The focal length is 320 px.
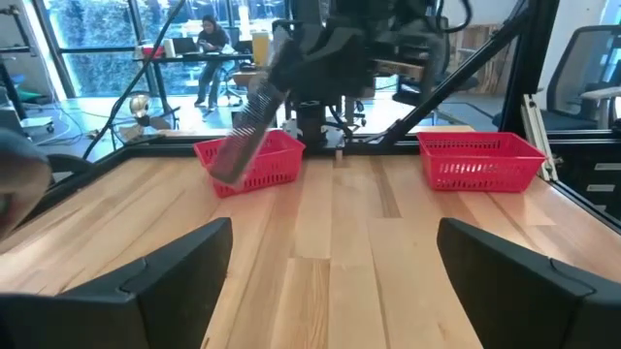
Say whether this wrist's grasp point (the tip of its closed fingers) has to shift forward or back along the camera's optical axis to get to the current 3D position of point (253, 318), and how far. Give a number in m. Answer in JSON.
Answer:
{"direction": "forward", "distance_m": 0.153}

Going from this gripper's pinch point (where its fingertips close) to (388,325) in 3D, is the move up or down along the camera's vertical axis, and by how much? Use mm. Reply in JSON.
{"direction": "down", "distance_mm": 100}

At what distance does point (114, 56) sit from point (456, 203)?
191.66 inches

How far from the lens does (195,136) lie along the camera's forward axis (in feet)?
2.212

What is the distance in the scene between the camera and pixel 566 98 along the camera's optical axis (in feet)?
7.213

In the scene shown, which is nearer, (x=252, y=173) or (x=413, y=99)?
(x=413, y=99)

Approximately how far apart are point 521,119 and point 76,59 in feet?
16.999

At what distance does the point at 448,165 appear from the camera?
0.431 meters

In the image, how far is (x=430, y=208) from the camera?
410 mm

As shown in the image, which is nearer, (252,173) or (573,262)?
(573,262)

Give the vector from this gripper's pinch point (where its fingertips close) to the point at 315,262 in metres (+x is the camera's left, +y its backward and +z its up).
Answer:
(0.007, -0.215, -0.068)

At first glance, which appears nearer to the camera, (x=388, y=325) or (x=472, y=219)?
(x=388, y=325)

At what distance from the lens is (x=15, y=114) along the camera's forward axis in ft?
9.316

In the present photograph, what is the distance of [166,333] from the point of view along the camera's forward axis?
0.218 ft

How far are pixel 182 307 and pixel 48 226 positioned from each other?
45.5cm

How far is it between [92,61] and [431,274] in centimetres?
510.9

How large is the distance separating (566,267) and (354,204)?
35.7 centimetres

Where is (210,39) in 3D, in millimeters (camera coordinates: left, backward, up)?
(1209, -3688, 1634)

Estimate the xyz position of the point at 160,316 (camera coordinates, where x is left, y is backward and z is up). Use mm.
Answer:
(31, -64, -28)

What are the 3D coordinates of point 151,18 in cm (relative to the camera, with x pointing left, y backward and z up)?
(201.9, -391.0, 199.6)

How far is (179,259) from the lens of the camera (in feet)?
0.236

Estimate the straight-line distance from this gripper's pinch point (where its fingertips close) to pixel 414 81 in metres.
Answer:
0.198

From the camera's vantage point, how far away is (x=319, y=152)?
23.30 inches

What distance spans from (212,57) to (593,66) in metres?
3.543

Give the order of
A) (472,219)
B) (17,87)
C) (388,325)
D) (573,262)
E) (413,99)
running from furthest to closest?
(17,87), (472,219), (573,262), (413,99), (388,325)

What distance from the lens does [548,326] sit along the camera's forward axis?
6.4cm

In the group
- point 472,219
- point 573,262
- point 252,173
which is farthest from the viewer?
point 252,173
